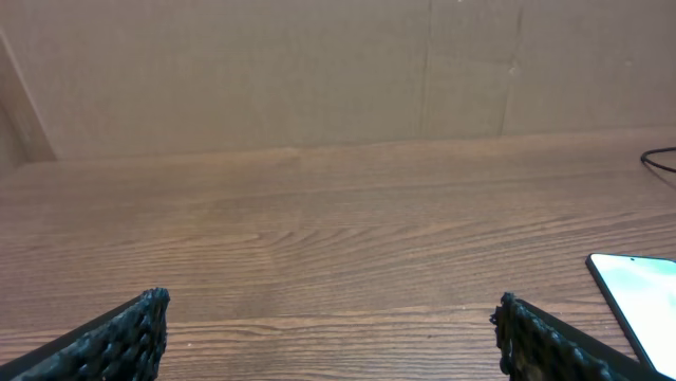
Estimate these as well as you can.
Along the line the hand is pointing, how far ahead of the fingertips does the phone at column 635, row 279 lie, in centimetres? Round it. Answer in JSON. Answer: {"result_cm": 17}
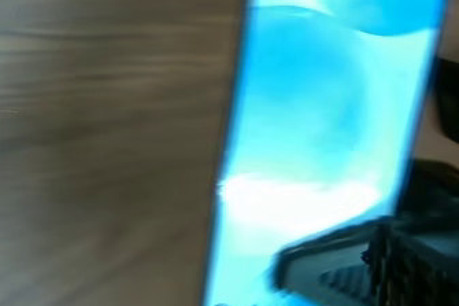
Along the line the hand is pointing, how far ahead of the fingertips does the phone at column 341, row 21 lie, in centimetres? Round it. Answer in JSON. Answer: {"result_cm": 7}
